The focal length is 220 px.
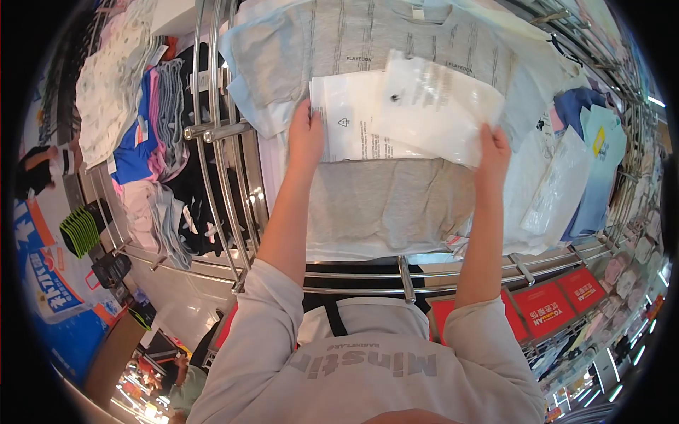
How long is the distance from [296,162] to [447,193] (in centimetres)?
32.0

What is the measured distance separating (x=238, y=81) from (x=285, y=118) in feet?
0.428

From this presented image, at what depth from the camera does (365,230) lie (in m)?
0.514

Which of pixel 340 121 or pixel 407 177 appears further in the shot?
pixel 407 177

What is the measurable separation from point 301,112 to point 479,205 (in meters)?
0.367

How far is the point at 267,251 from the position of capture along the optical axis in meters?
0.320

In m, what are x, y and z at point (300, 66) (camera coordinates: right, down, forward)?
(-0.088, -0.272, 0.348)

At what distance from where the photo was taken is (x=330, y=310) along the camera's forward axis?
497mm

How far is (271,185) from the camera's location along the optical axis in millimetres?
492

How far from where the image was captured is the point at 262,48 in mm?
308

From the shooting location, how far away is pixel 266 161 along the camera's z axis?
1.545 feet

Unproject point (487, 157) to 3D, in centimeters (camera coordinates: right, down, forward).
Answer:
(24.5, -8.8, 31.4)

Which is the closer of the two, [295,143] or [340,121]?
[295,143]

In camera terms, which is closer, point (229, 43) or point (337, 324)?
point (229, 43)

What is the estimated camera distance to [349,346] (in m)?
0.275

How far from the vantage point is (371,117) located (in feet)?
1.291

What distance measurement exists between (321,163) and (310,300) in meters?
0.368

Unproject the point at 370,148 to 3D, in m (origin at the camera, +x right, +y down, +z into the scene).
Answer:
(0.048, -0.116, 0.414)

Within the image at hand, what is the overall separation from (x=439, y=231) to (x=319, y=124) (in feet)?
1.185

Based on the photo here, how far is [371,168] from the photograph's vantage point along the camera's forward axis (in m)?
0.454

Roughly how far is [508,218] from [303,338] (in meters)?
0.638
